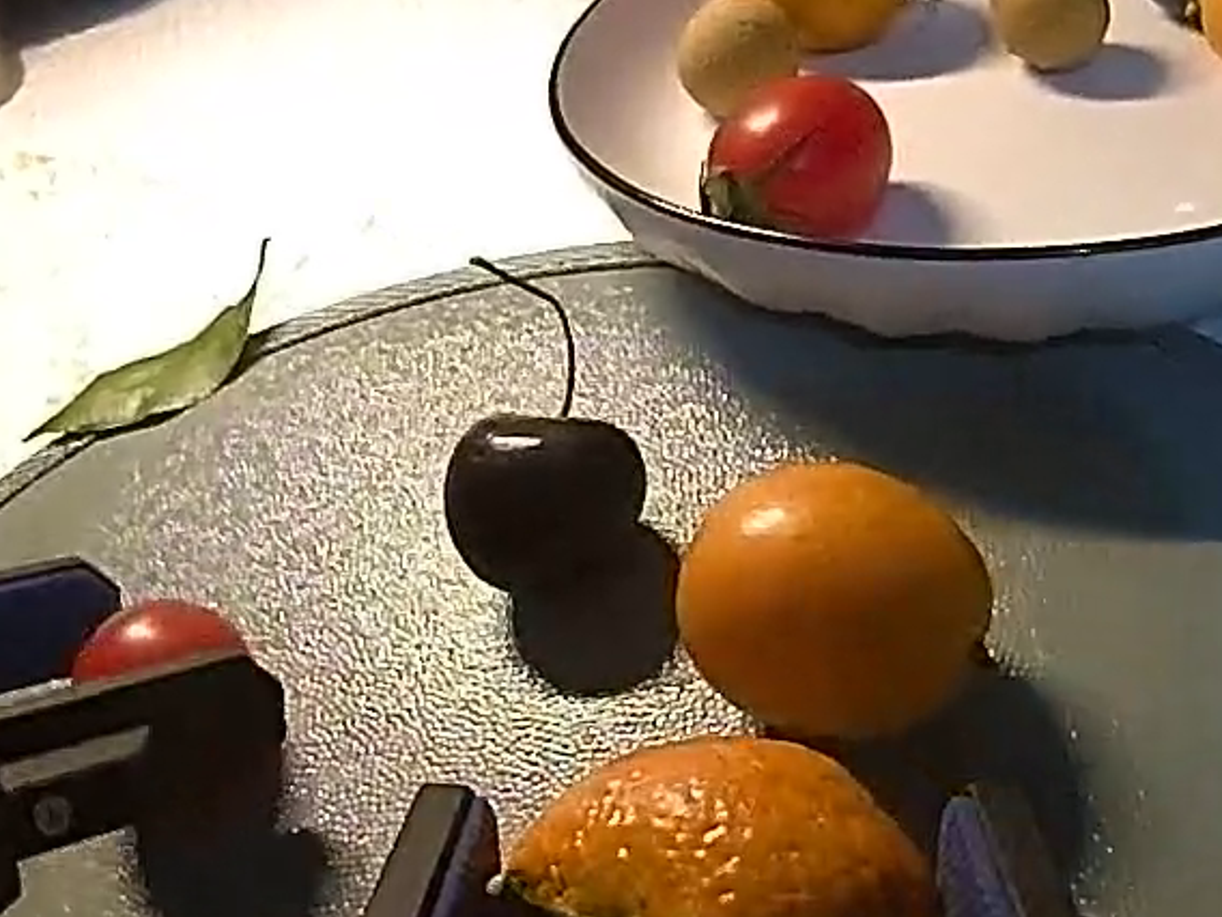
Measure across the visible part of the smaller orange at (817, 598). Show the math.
Actual size ≈ 3.7 cm
Opposite edges: (680, 560), (985, 645)
Size in pixels = √((985 − 680)² + (645 − 560)²) = 317 px
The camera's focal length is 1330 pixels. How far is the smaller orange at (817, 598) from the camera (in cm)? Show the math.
Distance from the camera = focal length × actual size ÷ size in pixels = 1330 × 3.7 ÷ 317 = 15.5 cm
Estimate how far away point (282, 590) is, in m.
0.205
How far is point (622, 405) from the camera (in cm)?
21.9
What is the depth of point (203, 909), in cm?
16.6
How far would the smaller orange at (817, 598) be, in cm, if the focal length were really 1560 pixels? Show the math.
Distance from the camera = focal length × actual size ÷ size in pixels = 1560 × 3.7 ÷ 317 = 18.2 cm
